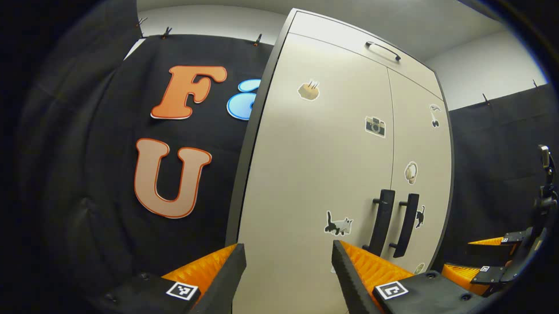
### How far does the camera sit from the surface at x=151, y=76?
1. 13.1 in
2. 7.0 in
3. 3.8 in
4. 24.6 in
4. 24.6 in

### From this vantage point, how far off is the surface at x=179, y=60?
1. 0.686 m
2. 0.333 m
1. 0.686 m

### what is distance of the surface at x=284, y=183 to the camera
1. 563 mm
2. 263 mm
2. 263 mm

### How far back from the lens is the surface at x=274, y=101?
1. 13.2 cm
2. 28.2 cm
2. 28.2 cm

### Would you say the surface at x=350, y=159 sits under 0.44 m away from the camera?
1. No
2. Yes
2. Yes

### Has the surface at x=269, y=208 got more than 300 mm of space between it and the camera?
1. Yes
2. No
2. No

